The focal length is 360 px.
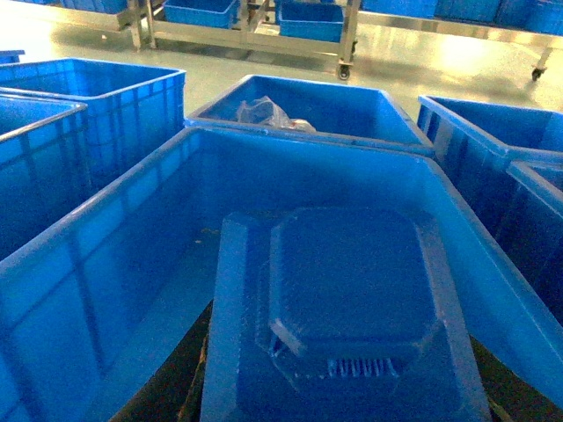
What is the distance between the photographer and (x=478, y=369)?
6.4 cm

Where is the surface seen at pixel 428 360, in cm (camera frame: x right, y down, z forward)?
(2.4, 2.4, 6.1)

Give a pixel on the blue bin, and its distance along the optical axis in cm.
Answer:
(115,255), 29.5 cm

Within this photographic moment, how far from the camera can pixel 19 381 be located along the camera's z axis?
0.684ft

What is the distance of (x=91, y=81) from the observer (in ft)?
3.03

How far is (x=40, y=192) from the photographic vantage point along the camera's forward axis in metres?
0.44

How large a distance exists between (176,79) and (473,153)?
67.8cm

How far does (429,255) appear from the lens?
69 mm

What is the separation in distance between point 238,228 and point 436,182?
1.228 ft

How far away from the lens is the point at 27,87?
2.582ft

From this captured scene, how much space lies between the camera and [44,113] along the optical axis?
0.53 m

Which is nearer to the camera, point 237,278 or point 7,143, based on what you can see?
point 237,278

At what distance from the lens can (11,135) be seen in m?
0.39

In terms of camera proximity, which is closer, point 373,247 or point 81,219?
point 373,247

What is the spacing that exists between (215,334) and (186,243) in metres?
0.43

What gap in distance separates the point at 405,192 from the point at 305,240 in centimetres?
43.6

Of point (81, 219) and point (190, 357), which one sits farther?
point (81, 219)

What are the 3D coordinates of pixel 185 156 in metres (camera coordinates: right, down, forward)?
(-0.128, -0.078, 0.434)
